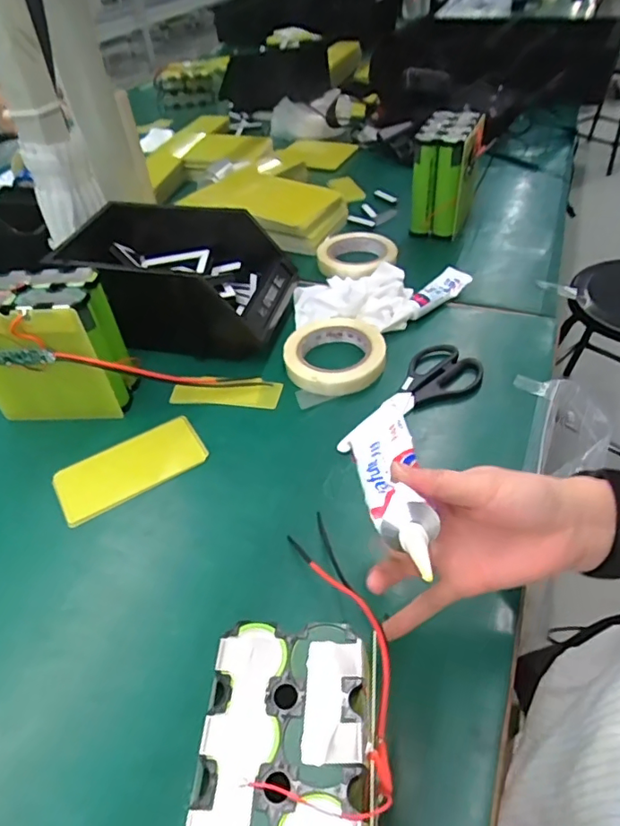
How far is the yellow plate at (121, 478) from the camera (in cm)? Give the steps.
Edge pixels: (58, 503), (198, 434)
Real size ≈ 15.2 cm
Size in the image = √((198 - 58)² + (503 - 434)²) = 156 px
Focal length ≈ 540 px
Depth = focal length × real size / size in the image = 540 × 15.2 / 156 = 52.6 cm
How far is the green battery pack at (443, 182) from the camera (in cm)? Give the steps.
Edge pixels: (451, 111), (442, 238)
Real size ≈ 19.1 cm
Size in the image = √((451 - 442)² + (238 - 111)²) = 127 px
Depth = focal length × real size / size in the image = 540 × 19.1 / 127 = 81.2 cm
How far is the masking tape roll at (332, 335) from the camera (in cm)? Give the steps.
Edge pixels: (283, 356), (386, 356)
Real size ≈ 11.9 cm
Size in the image = 386 - 283 = 103 px
Depth = focal length × real size / size in the image = 540 × 11.9 / 103 = 62.4 cm
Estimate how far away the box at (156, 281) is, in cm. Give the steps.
Edge pixels: (46, 263), (297, 278)
Real size ≈ 31.0 cm
Size in the image = √((297 - 46)² + (278 - 263)²) = 251 px
Depth = focal length × real size / size in the image = 540 × 31.0 / 251 = 66.7 cm
